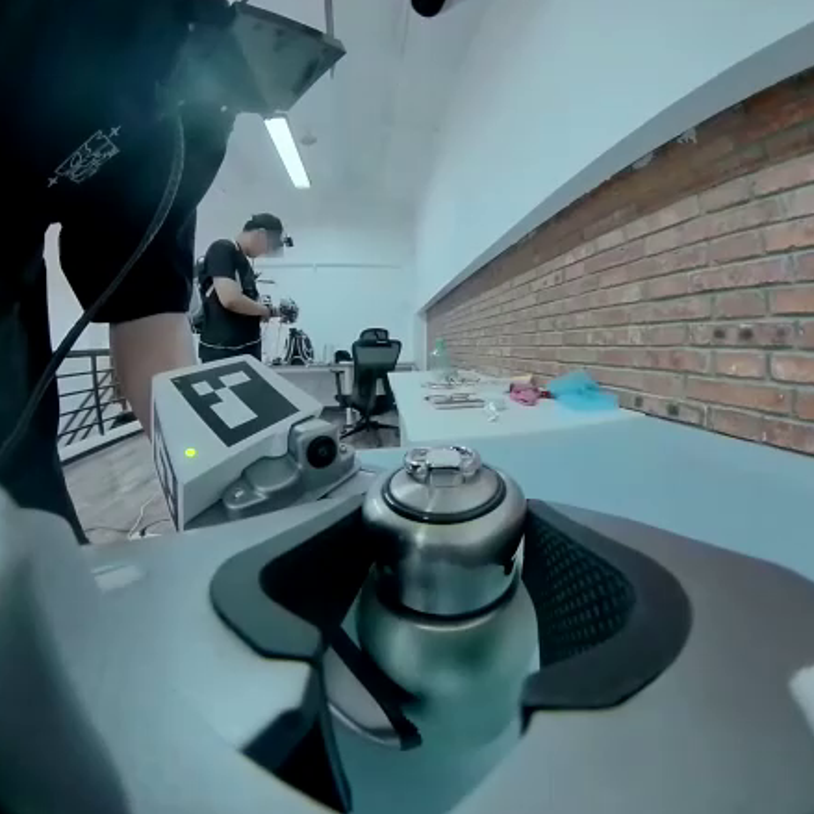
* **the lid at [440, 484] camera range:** 8 cm.
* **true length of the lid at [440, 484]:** 4 cm.
